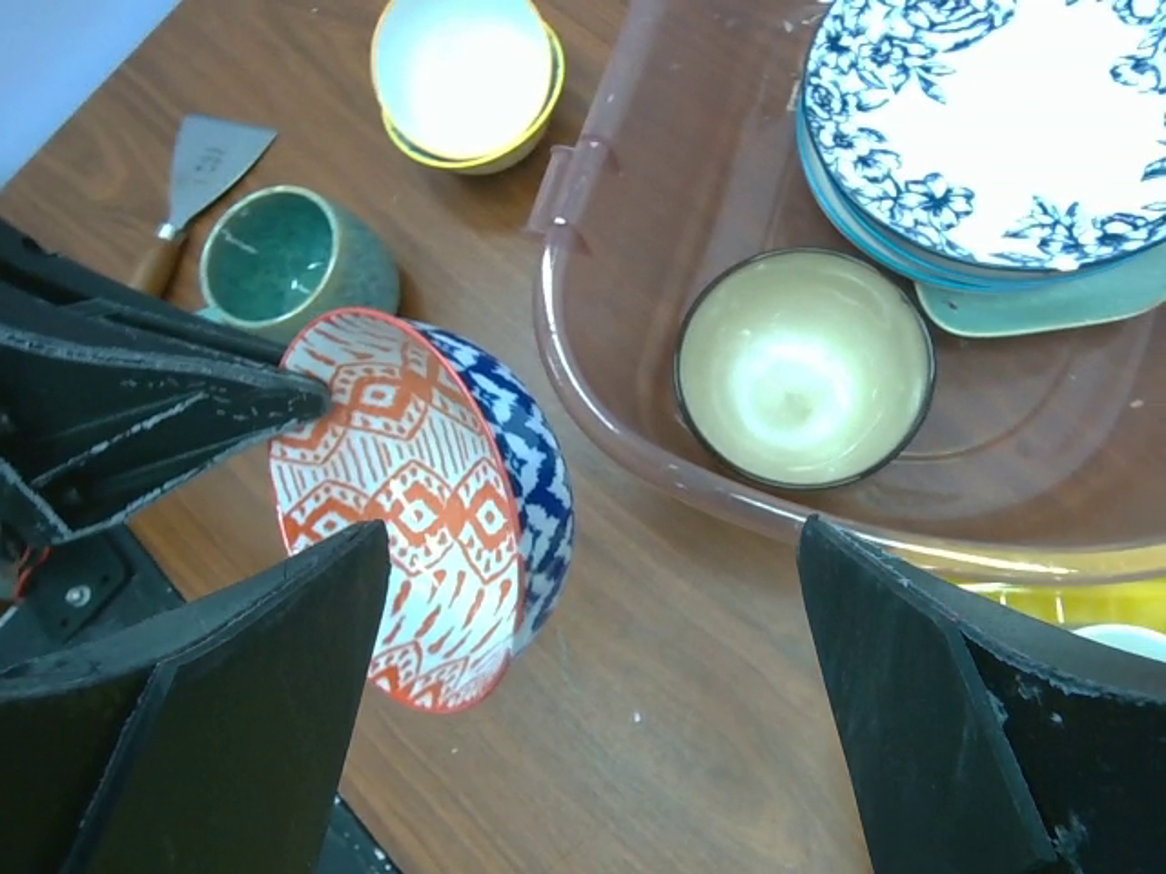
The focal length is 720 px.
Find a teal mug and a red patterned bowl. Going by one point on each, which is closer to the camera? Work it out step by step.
Teal mug: at (288, 255), depth: about 46.9 cm
Red patterned bowl: at (403, 454), depth: about 24.8 cm
Comparison: 24.8 < 46.9
Closer to the camera: red patterned bowl
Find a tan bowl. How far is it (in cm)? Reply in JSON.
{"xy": [804, 354], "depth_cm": 40.8}
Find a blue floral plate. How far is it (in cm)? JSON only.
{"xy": [993, 128], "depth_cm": 36.6}
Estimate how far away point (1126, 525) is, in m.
0.377
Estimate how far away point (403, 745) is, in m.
0.429
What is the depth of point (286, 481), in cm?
24.0
